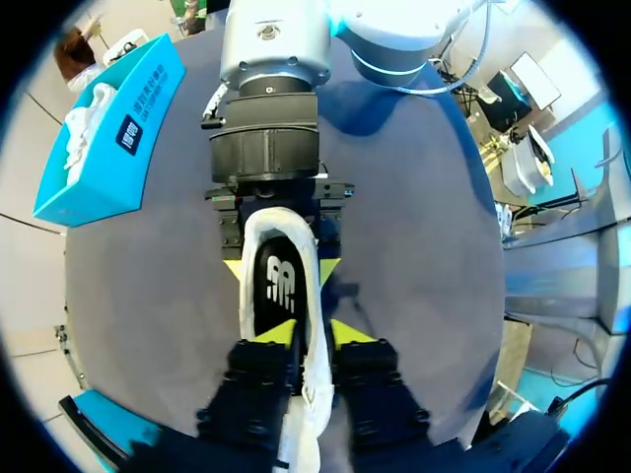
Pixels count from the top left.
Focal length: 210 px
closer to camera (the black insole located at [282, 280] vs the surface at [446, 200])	black insole located at [282, 280]
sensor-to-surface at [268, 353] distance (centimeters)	7.9
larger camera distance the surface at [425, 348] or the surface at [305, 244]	surface at [425, 348]
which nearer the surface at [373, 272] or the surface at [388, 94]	surface at [373, 272]
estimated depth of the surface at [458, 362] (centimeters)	24.5
